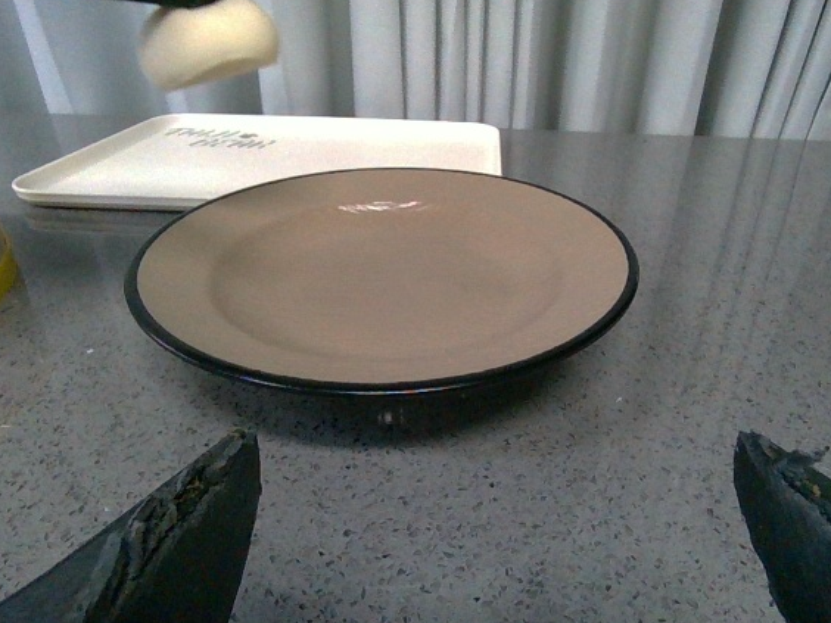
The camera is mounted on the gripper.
Along the approach axis only, how far from the fingertips to the plate at pixel <372, 280> (metres)? Leave out the unit. Answer: 0.201
Is the plate at pixel <372, 280> left or right of the robot hand? Answer: left
